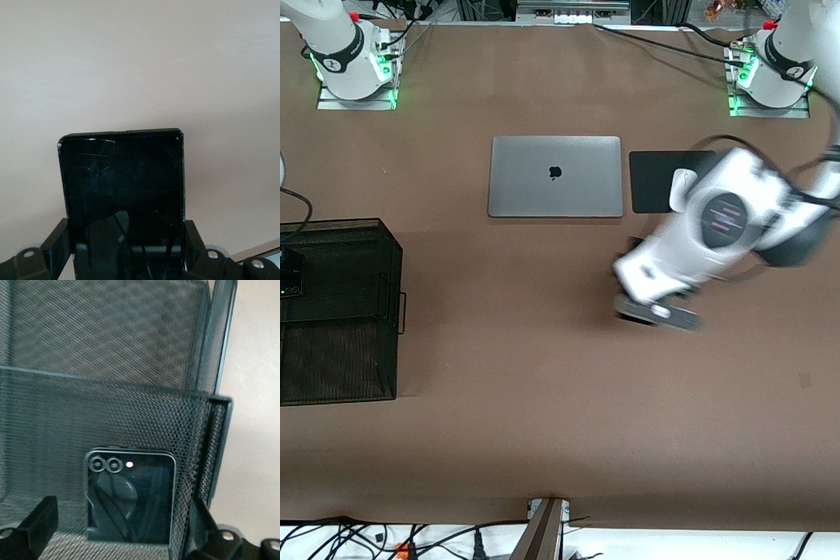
Operator: How far is the small squarish black phone at [131, 497] from my fingertips? Reply in plain English.
Robot: I'd put it at 1.0in.
